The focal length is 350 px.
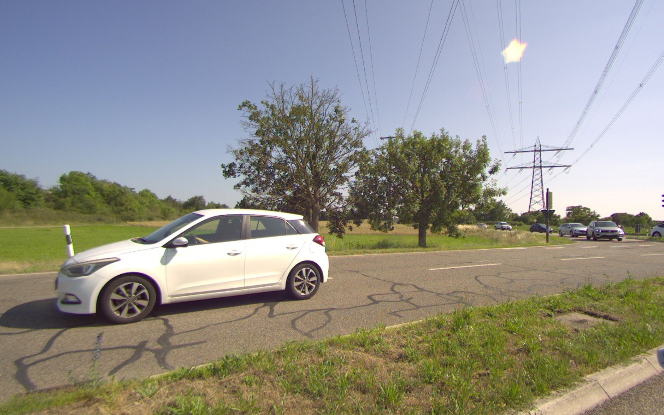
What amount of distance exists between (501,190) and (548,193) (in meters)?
8.42

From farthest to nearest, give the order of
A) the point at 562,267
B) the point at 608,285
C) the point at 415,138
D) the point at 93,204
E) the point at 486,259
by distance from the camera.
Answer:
the point at 93,204 > the point at 415,138 > the point at 486,259 > the point at 562,267 > the point at 608,285

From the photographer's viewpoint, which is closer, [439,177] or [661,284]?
[661,284]

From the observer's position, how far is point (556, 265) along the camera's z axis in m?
9.86

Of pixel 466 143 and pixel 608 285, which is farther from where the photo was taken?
pixel 466 143

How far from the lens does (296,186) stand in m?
14.9

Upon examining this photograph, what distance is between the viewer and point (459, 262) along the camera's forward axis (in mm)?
10209

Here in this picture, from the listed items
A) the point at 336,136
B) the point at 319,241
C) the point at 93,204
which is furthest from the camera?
the point at 93,204

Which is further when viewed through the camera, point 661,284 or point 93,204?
point 93,204

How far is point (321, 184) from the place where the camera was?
14.5m

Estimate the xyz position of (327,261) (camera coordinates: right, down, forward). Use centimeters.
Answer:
(-9, 91, 607)

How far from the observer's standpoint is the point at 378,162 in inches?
782

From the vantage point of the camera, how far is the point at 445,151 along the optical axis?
16.4m

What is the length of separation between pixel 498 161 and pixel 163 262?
15.5 m

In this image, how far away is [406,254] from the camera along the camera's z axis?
11860 millimetres

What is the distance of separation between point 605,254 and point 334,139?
1122 centimetres

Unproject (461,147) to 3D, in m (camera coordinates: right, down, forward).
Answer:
(6.40, -2.82, 17.15)

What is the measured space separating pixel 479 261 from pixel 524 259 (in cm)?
175

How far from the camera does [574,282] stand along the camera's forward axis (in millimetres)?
7342

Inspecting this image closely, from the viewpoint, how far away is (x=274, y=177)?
16.2m

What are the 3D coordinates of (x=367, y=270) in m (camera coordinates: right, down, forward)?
(0.87, 1.49, 8.44)

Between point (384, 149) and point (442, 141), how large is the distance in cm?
323

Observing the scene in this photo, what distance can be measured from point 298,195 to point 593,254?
11.9 meters
